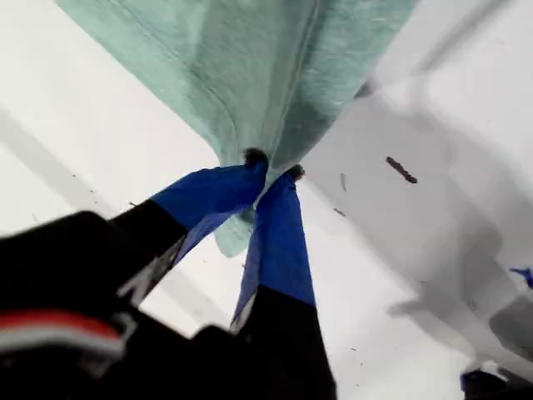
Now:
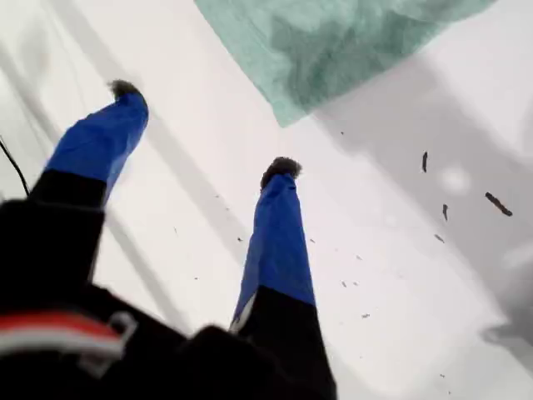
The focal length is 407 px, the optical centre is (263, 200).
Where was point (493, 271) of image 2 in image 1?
[398, 244]
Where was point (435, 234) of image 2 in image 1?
[335, 208]
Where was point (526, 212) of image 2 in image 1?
[433, 178]
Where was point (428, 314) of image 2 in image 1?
[333, 291]
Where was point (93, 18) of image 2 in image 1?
out of view
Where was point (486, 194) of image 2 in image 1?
[387, 159]
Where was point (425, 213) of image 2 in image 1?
[320, 184]
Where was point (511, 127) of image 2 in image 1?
[414, 76]
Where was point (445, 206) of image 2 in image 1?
[342, 175]
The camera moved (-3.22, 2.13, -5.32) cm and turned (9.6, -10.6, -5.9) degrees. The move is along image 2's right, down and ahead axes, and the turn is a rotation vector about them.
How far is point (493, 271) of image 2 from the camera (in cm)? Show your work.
Same point in image 1: (398, 244)
Lens distortion: small
Without the rotation = (398, 244) rotated by (-9.6, 10.6, 5.9) degrees = (485, 342)
Shift in y = 342 - 271 = 71 px
Pixels from centre = 342 - 200 = 142 px
Depth = (focal length * move down - pixels from centre * move ahead) / shift = (407 * 2.13 - 142 * (-5.32)) / 71 = (866.91 - (-755.44)) / 71 = 1622.35 / 71 = 22.8 cm
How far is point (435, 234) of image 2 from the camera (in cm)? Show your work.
Same point in image 1: (335, 208)
Lens distortion: small
Without the rotation = (335, 208) rotated by (-9.6, 10.6, 5.9) degrees = (414, 291)
Shift in y = 291 - 234 = 57 px
Pixels from centre = 291 - 200 = 91 px
Depth = (focal length * move down - pixels from centre * move ahead) / shift = (407 * 2.13 - 91 * (-5.32)) / 57 = (866.91 - (-484.12)) / 57 = 1351.03 / 57 = 23.7 cm
